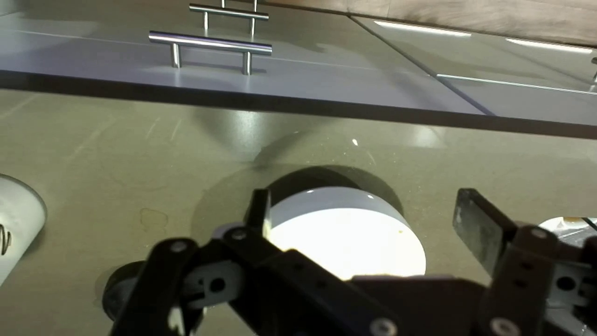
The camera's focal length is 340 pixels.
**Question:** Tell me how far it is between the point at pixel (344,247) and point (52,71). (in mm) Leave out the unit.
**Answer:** 299

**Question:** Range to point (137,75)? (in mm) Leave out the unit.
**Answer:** 324

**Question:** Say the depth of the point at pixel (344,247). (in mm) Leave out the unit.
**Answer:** 285

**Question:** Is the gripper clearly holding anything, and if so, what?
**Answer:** No, its jaws are open

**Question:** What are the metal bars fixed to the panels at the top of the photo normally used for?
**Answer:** Pulling drawers or cabinets open

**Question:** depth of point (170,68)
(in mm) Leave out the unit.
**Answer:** 362

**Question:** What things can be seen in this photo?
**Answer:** A black gripper, a round white object, a countertop, panels with metal handles, part of a white object on the left, a small round black object, and a partly visible shiny object on the right.

